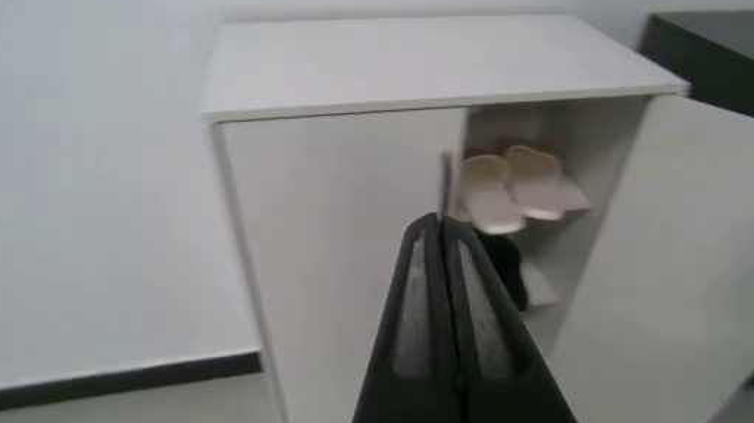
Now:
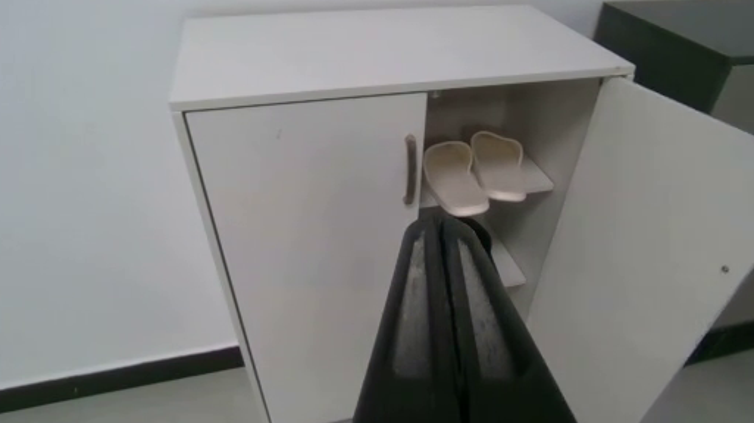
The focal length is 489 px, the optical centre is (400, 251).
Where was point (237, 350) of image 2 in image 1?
[257, 355]
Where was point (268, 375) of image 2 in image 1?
[289, 381]
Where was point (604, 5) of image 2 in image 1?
[651, 16]
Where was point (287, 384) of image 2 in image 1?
[307, 397]
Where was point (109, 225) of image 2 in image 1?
[136, 228]
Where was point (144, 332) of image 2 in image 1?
[166, 334]
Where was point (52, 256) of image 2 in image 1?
[79, 256]
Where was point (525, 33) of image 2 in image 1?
[570, 45]
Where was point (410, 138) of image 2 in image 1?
[446, 154]
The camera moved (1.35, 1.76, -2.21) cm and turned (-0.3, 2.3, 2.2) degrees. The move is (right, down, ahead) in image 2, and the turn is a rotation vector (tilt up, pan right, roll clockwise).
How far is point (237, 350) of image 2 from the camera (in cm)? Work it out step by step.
Same point in image 1: (257, 355)
Lens distortion: small
Corrected for the turn = (257, 355) rotated by (0.3, -2.3, -2.2) degrees = (240, 359)
Disparity in y = 359 - 350 = 9 px, too small to triangulate
Depth ≈ 109.9 cm
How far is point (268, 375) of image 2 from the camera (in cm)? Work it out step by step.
Same point in image 1: (289, 381)
Lens distortion: small
Corrected for the turn = (289, 381) rotated by (0.3, -2.3, -2.2) degrees = (273, 384)
Disparity in y = 384 - 375 = 9 px, too small to triangulate
Depth ≈ 74.0 cm
